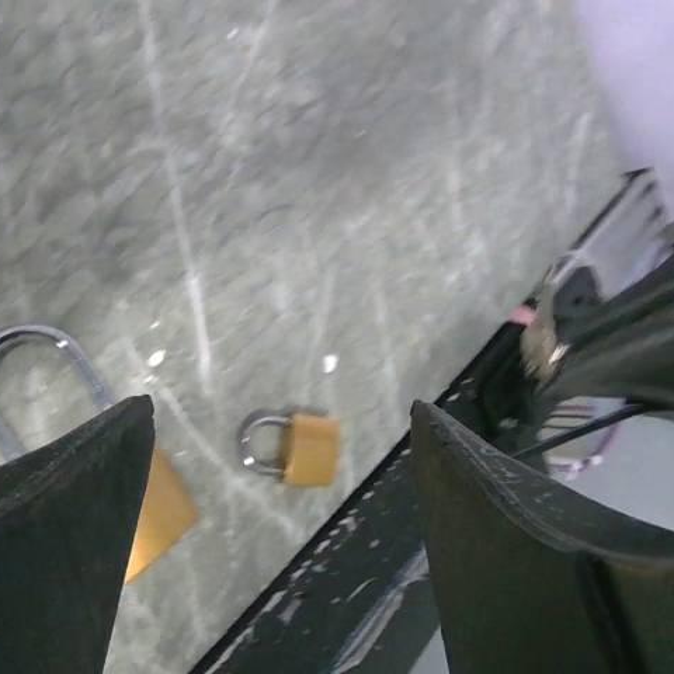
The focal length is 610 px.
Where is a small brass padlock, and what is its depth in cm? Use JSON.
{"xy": [308, 457], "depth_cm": 31.9}
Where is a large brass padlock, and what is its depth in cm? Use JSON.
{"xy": [167, 518], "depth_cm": 26.4}
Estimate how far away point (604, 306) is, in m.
0.172
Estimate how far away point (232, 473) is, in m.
0.304
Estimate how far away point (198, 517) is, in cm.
27.5
